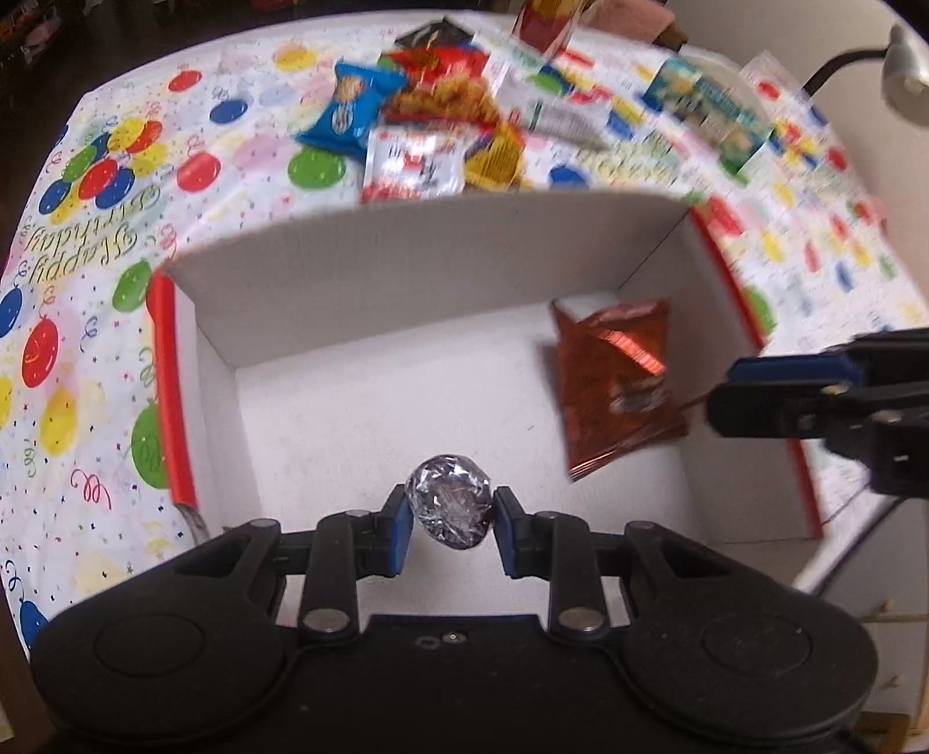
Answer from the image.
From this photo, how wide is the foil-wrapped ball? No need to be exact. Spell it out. Three centimetres
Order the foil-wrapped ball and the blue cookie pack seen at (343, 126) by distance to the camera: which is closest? The foil-wrapped ball
